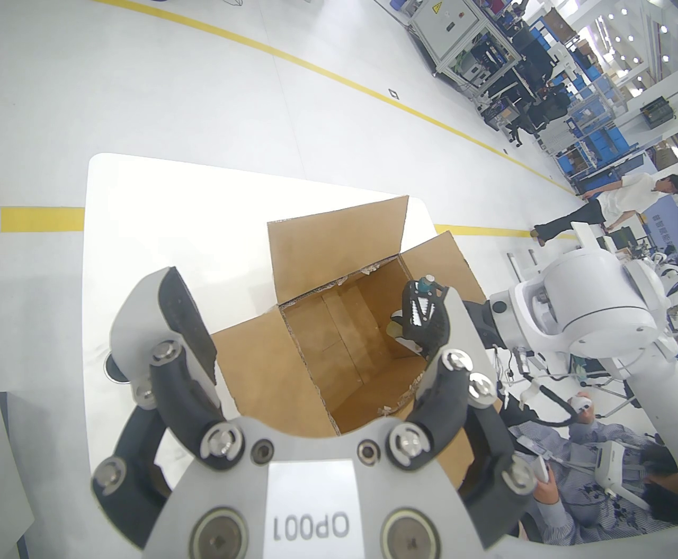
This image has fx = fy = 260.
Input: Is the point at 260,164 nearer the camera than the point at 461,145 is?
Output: yep
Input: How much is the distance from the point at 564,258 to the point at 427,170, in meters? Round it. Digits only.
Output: 2.7
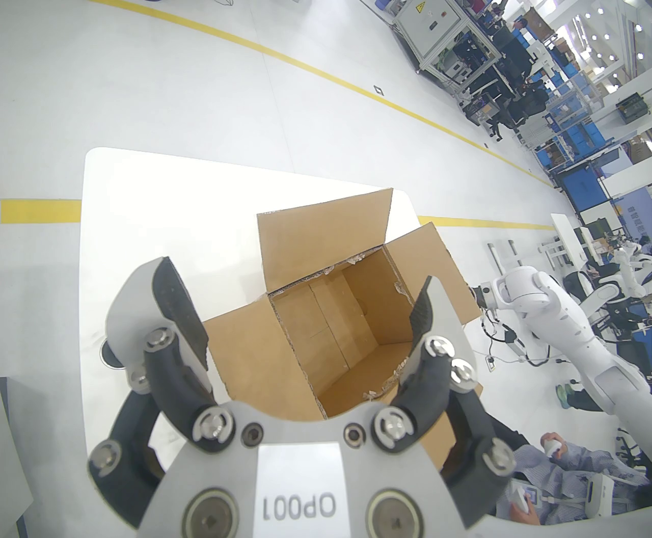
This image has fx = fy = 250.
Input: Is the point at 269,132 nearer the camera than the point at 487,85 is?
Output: yep
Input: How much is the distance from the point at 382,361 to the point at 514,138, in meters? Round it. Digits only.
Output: 8.0
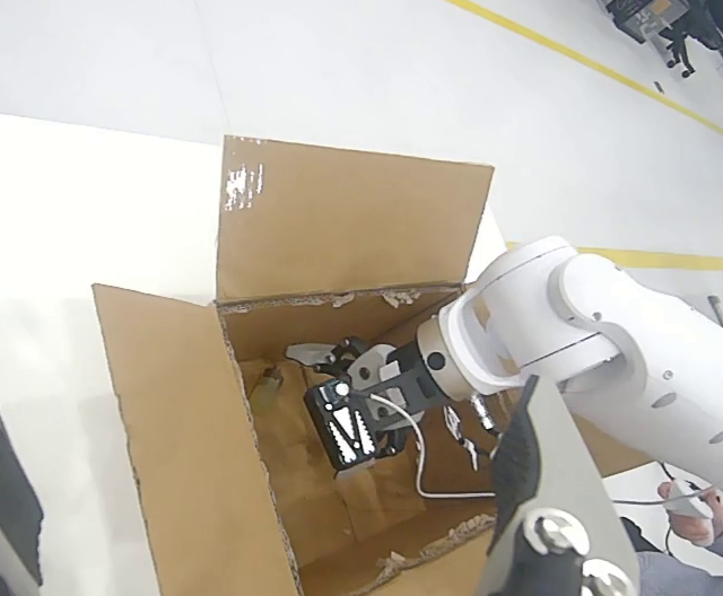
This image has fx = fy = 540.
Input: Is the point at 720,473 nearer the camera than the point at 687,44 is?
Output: yep
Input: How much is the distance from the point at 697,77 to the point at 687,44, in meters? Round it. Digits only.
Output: 0.4
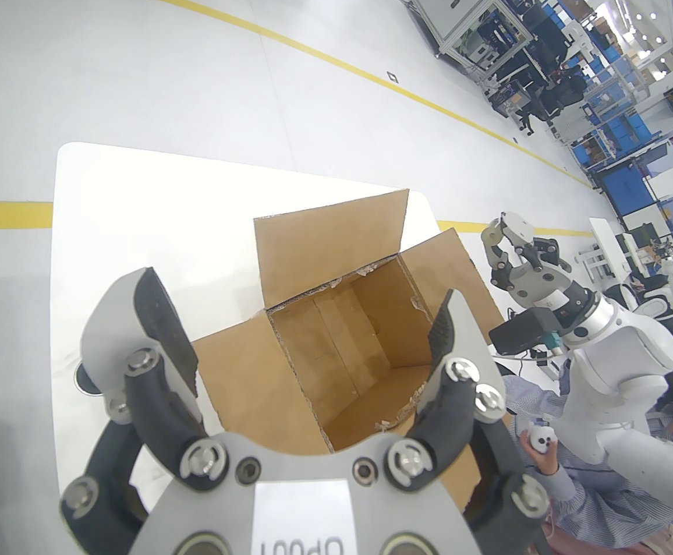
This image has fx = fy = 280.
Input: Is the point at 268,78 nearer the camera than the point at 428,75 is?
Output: yep
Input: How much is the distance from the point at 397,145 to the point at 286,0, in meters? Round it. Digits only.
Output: 1.6
